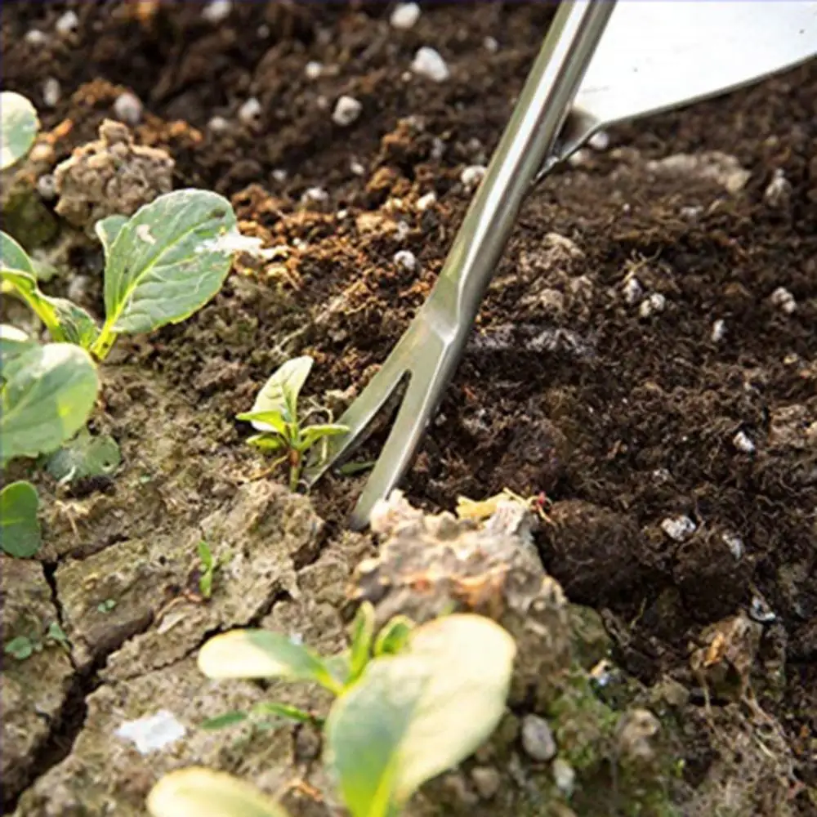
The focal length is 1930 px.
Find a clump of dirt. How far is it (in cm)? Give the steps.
Pixel: (110, 177)
Opposite edges: (55, 206), (167, 154)
Span in the image = sqrt((167 - 55)^2 + (206 - 154)^2) = 123 px
Real span: about 3.4 cm
Distance from the camera = focal length * real span / span in the image = 1930 * 3.4 / 123 = 53.3 cm
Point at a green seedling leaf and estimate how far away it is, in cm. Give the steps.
Pixel: (166, 263)
Opposite edges: (95, 351), (218, 196)
Span in the image = sqrt((218 - 95)^2 + (351 - 196)^2) = 198 px
Real span: about 4.9 cm
Distance from the camera = focal length * real span / span in the image = 1930 * 4.9 / 198 = 47.8 cm
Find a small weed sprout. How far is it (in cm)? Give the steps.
Pixel: (287, 419)
Opposite edges: (283, 363), (293, 489)
Span in the image = sqrt((293 - 283)^2 + (489 - 363)^2) = 126 px
Real span: about 3.0 cm
Distance from the camera = focal length * real span / span in the image = 1930 * 3.0 / 126 = 46.0 cm
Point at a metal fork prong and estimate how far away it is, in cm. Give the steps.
Pixel: (397, 446)
Opposite edges: (356, 529), (431, 372)
Span in the image = sqrt((431 - 356)^2 + (529 - 372)^2) = 174 px
Real span: about 4.2 cm
Distance from the camera = focal length * real span / span in the image = 1930 * 4.2 / 174 = 46.6 cm
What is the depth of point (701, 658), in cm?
45.2
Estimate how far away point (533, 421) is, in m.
0.473
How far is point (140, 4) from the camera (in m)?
0.617
